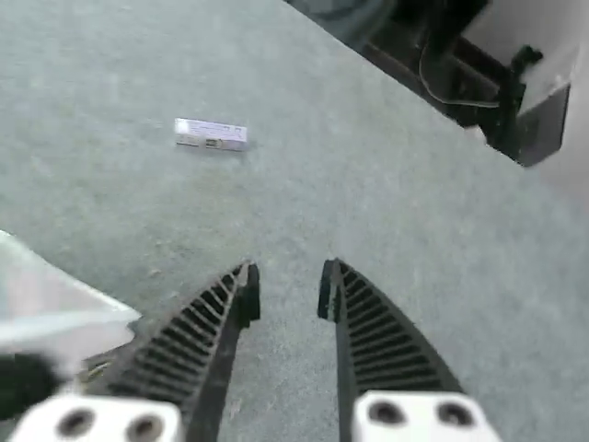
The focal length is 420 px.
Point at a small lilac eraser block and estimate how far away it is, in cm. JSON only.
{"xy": [210, 135], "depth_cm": 36.7}
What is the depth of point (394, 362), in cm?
9.2
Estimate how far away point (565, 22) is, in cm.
128.6
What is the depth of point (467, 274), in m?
0.39
